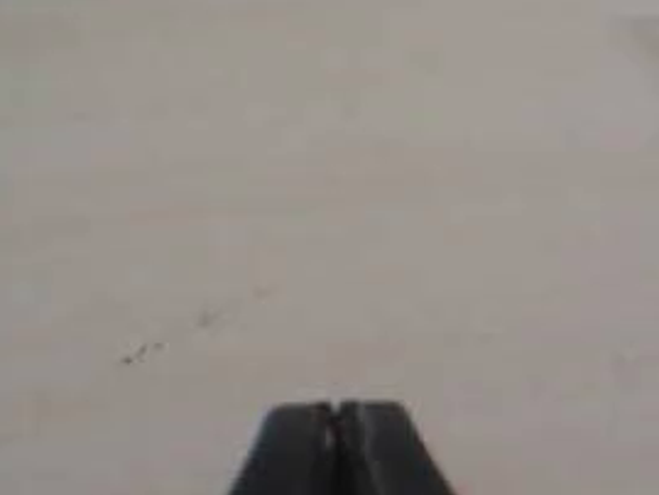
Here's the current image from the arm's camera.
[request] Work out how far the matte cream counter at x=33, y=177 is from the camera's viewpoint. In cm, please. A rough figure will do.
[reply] Around 46cm
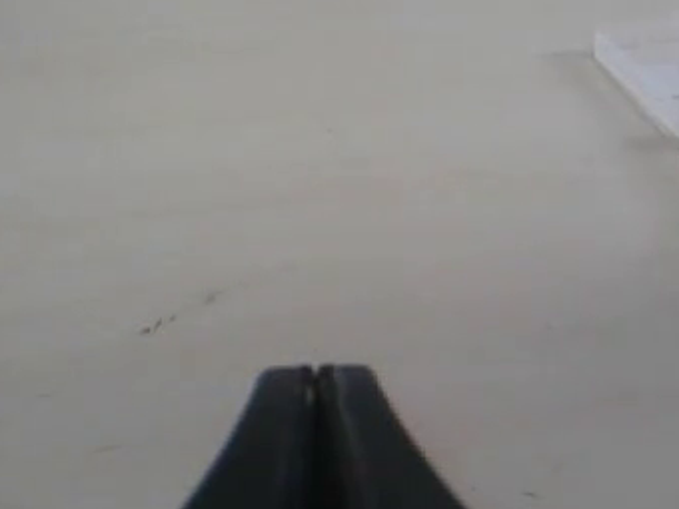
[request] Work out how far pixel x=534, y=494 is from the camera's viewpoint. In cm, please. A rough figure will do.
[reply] Around 32cm
